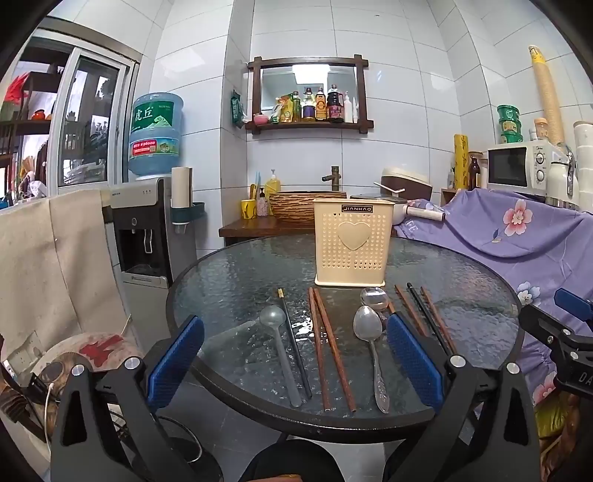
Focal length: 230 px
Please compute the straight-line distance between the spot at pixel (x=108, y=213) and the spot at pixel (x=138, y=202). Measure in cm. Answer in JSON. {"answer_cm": 22.3}
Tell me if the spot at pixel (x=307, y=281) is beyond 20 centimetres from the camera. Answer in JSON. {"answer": true}
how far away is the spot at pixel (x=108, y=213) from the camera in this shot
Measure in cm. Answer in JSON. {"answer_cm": 77.3}
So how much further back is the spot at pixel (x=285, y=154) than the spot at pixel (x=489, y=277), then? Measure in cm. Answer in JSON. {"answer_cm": 92.1}
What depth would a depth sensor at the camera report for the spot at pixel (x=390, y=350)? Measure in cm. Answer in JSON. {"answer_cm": 23.5}
